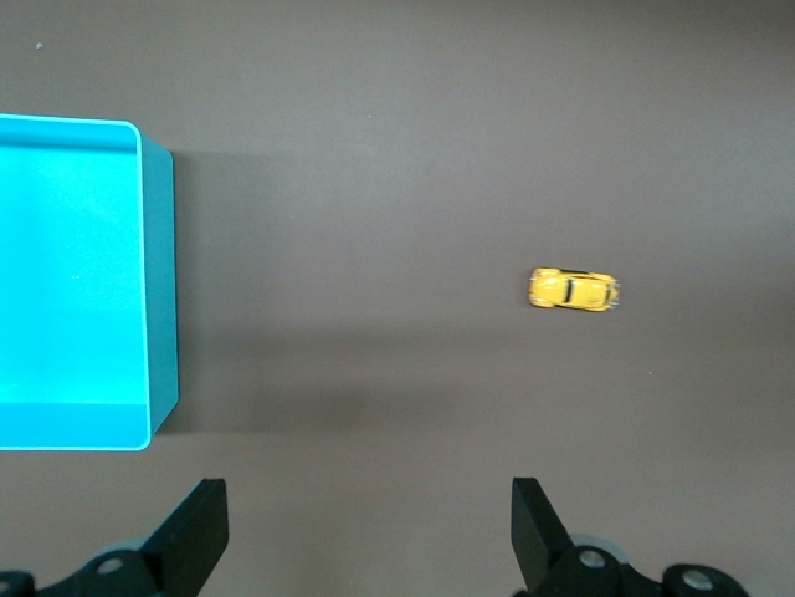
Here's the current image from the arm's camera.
the yellow beetle car lateral side relative to the gripper	Right
the yellow beetle car up/down from approach axis (gripper frame)	4.5 cm up
remaining gripper advance to the yellow beetle car	39.5 cm
